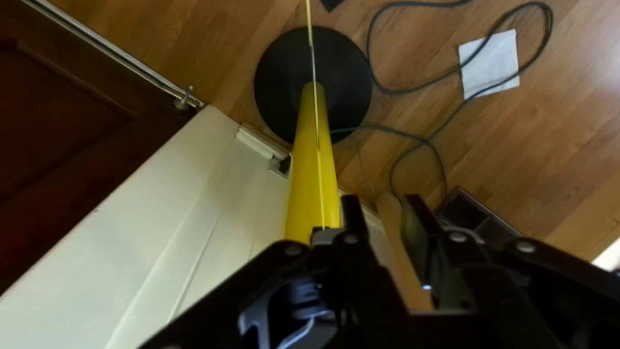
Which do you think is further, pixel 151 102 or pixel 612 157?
pixel 612 157

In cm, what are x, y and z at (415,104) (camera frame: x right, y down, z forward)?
(32.9, -21.8, 125.1)

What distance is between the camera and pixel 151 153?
87.9 centimetres

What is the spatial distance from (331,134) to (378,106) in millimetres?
171

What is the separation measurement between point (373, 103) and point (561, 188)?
70.4 centimetres

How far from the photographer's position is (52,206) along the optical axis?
1.948ft

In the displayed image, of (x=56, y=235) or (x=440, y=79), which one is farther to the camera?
(x=440, y=79)

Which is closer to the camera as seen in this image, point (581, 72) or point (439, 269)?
point (439, 269)

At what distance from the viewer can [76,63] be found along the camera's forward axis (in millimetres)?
1008

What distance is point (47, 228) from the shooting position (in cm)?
55.5

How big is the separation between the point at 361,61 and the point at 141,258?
856 mm

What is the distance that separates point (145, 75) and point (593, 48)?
1331 mm

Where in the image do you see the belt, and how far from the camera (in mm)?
(316,111), 815 mm

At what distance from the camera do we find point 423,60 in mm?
1199

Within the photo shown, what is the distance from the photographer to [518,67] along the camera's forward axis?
3.943ft

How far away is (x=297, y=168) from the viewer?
20.78 inches

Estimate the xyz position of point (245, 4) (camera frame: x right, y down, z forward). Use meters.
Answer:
(-0.183, -0.482, 1.140)

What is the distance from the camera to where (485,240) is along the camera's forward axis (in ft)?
4.62
